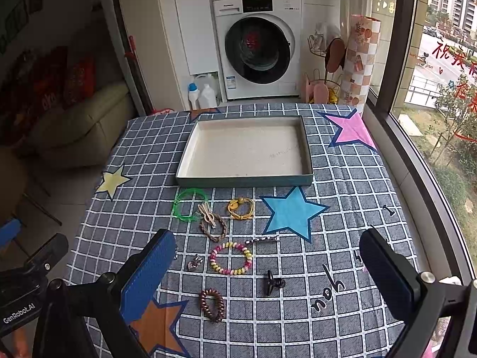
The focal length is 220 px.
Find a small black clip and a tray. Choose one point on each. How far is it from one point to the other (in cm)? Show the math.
Small black clip: at (279, 283), depth ≈ 31.7 cm
Tray: at (235, 151), depth ≈ 52.7 cm
Offset across the image ≈ 24.4 cm
Depth offset = 52.7 - 31.7 = 21.0 cm
Straight-line distance = √(offset across the image² + depth offset²) = √(24.4² + 21.0²) = 32.2 cm
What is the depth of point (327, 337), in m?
0.254
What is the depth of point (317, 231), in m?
0.384
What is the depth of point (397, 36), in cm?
88.8
